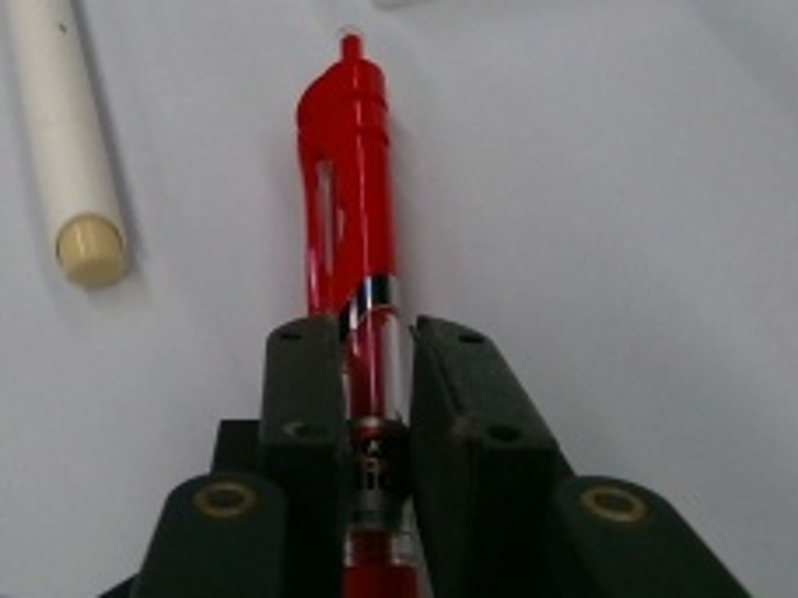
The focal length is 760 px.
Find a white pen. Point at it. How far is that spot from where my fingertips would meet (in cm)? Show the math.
Where the fingertips would meet: at (356, 365), depth ~ 11.2 cm
White pen: at (64, 124), depth ~ 13.5 cm
Forward = object depth - fingertip depth = 13.5 - 11.2 = 2.3 cm
Right of the fingertips ~ -5.0 cm
Down from the fingertips ~ -4.2 cm
Distance = sqrt(forward**2 + right**2 + down**2) = sqrt(2.3**2 + (-5.0)**2 + (-4.2)**2) = 6.9 cm
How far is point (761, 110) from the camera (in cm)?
14.3
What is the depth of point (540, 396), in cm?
12.1
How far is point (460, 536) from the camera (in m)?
0.07
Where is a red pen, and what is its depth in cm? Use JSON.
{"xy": [341, 106], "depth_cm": 11.4}
